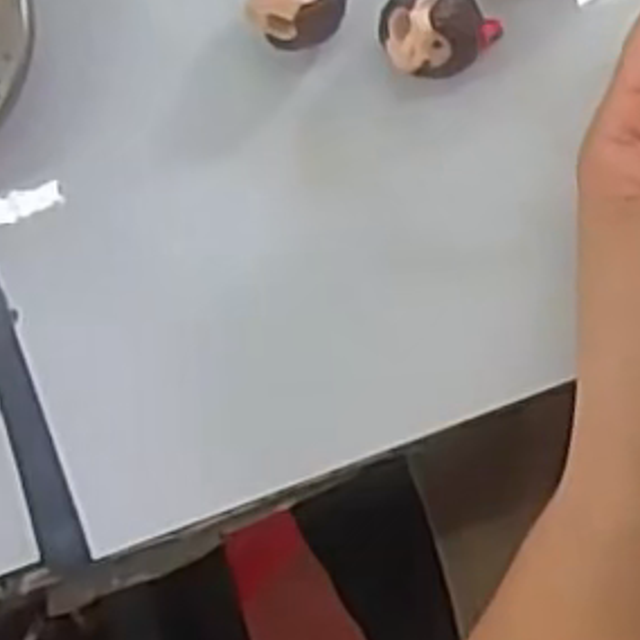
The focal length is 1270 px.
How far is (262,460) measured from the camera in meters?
0.34

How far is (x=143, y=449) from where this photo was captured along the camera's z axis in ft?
1.14

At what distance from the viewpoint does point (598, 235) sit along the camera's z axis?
0.904ft

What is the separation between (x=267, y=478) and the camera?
346 mm

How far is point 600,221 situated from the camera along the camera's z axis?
27.5 centimetres

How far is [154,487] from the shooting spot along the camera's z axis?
0.35m

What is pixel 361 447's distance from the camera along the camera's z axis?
1.105 feet

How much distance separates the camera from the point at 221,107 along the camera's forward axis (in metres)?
0.33

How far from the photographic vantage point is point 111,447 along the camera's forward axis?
0.35 metres
